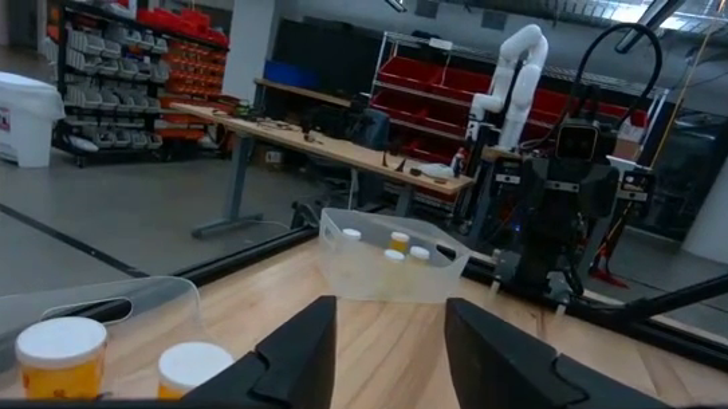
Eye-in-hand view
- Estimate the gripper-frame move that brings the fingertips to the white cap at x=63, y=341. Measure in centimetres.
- left 18.3cm, down 8.4cm, forward 12.1cm
